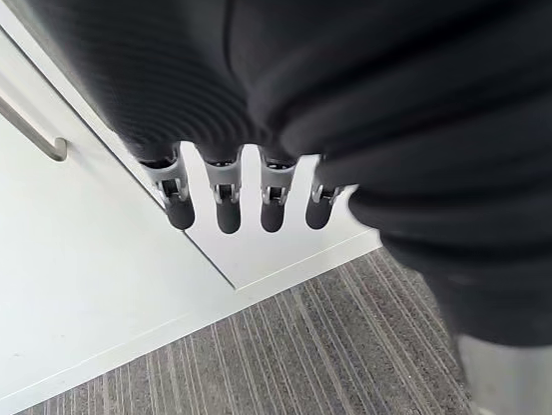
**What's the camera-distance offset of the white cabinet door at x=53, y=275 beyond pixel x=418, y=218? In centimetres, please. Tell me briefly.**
36.9 centimeters farther.

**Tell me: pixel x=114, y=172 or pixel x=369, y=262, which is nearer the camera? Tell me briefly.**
Pixel x=114, y=172, I think.

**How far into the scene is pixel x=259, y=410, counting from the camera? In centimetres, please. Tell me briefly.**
Close to 51.7 centimeters.

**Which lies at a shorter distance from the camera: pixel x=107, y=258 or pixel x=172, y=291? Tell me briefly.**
Looks like pixel x=107, y=258.

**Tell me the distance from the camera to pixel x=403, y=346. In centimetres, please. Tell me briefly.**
50.2 centimeters from the camera.

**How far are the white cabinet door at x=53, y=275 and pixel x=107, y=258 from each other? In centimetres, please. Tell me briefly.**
Straight line: 7.8 centimeters.

